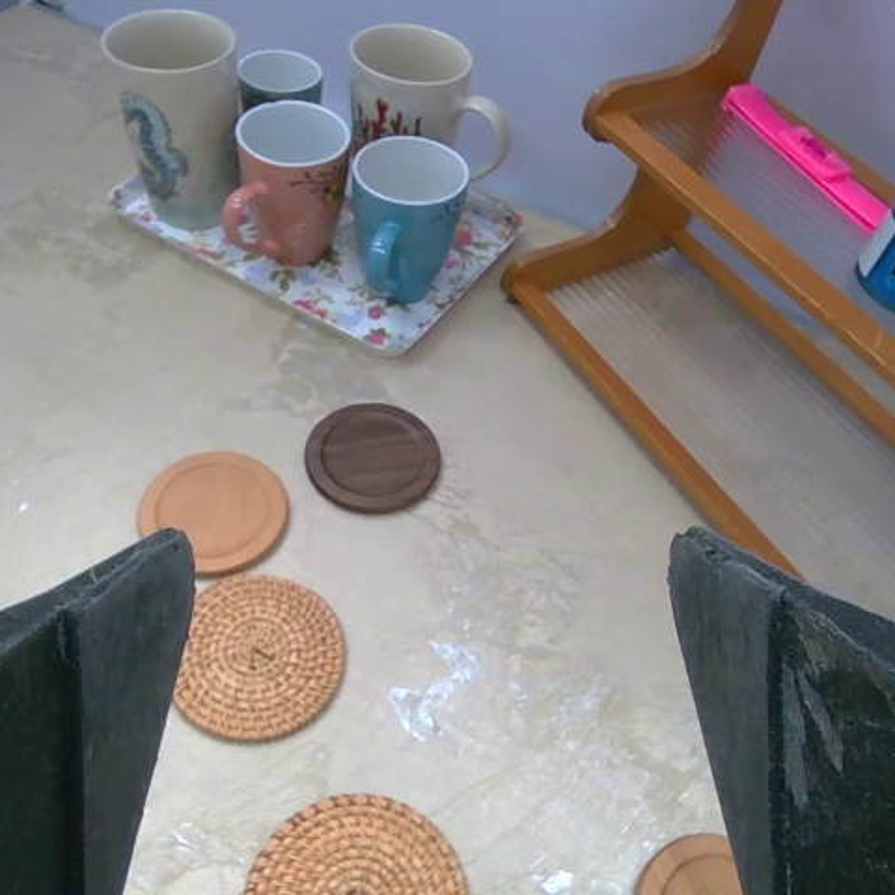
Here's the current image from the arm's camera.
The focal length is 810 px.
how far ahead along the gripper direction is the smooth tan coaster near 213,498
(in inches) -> 8.5 inches
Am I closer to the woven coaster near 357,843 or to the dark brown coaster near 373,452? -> the woven coaster
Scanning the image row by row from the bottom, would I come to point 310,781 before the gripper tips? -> yes
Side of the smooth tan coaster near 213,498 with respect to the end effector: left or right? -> left
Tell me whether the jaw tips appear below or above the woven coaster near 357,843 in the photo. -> above
